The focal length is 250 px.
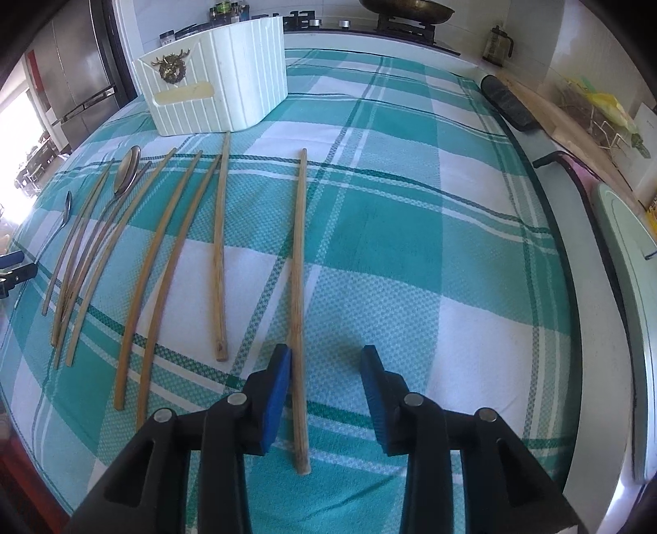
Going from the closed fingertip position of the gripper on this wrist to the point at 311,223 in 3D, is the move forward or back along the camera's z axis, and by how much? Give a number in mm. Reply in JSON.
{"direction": "forward", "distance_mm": 36}

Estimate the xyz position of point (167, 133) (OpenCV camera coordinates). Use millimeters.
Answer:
(-201, -193, 234)

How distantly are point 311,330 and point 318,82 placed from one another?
378 mm

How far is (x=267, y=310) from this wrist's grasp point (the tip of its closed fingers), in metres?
0.04

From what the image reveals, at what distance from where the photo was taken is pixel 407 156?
7.99 inches

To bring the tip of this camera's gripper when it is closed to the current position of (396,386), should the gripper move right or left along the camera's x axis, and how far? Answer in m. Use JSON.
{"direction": "right", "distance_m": 0.026}

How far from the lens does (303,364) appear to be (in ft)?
0.41

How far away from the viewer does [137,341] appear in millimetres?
125

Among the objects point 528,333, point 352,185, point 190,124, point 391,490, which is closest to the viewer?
point 391,490

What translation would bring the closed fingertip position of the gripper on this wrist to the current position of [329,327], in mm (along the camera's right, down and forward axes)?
(1, -14, 4)

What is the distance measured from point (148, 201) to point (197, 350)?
0.503 feet

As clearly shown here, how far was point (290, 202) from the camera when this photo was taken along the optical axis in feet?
0.57

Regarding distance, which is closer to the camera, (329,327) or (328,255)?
(329,327)

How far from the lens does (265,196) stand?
0.18 m

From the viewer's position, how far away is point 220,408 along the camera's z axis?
70 mm

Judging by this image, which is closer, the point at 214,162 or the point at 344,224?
the point at 344,224

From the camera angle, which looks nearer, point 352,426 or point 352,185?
point 352,426

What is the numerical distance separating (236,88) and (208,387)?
0.842 ft

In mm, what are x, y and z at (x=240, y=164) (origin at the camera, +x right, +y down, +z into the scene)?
(-74, -106, 197)

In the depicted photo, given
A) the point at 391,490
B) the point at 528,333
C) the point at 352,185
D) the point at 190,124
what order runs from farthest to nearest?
the point at 190,124 → the point at 352,185 → the point at 528,333 → the point at 391,490

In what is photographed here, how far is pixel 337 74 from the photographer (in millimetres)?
323

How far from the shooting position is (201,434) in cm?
6.4

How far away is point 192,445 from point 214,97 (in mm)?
281

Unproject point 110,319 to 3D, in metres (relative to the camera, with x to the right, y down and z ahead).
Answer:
(-0.152, 0.025, 0.131)

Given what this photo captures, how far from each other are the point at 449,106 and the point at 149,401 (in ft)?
1.57

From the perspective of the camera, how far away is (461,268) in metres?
0.15

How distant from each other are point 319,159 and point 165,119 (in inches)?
8.42
